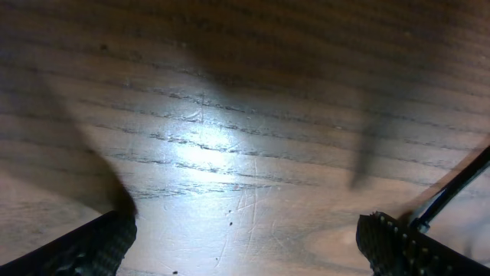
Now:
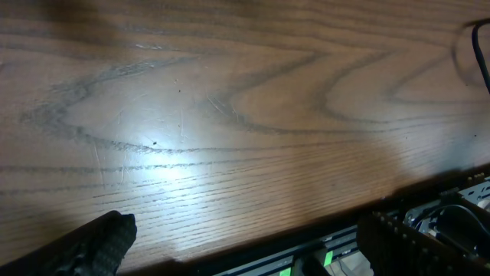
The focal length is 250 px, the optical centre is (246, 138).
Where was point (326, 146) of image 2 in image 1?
out of view
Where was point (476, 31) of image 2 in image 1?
out of view
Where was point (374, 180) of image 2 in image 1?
out of view
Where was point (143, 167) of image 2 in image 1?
out of view
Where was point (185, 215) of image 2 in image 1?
out of view
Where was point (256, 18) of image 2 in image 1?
[402, 142]
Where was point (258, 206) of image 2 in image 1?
out of view
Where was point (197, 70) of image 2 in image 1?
[270, 201]
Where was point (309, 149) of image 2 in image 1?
out of view
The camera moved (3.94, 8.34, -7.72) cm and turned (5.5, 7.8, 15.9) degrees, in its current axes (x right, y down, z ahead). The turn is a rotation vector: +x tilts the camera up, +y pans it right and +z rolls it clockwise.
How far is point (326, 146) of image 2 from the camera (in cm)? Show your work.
In image 1: out of view, so can't triangulate
Depth ≈ 26.3 cm
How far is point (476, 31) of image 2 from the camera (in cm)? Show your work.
In image 1: out of view, so can't triangulate
Depth ≈ 28.4 cm
